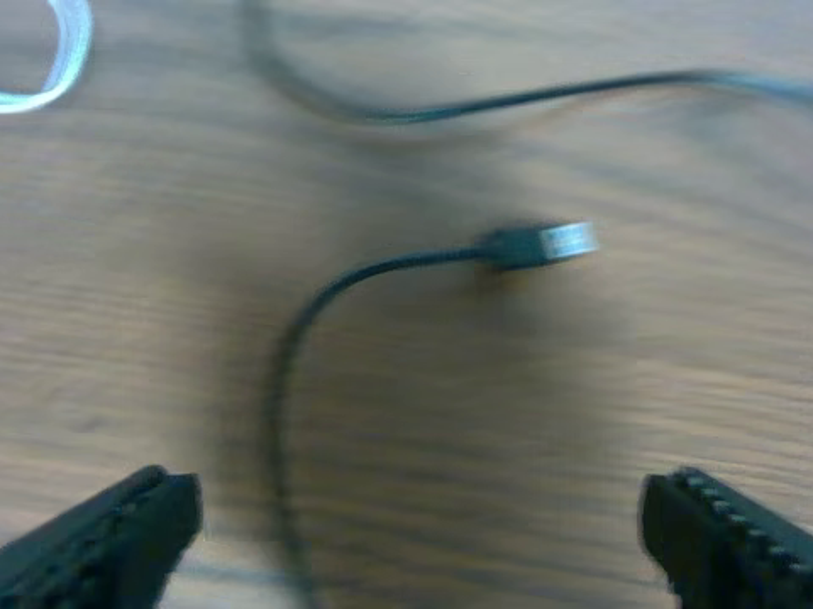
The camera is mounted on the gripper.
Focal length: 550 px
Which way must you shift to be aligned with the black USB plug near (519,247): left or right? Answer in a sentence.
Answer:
The black USB plug near (519,247) is positioned to the gripper's right.
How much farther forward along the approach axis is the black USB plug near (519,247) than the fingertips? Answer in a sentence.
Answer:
The forward offset of the black USB plug near (519,247) from the gripper's fingertips along the gripper's axis is 12.8 cm.
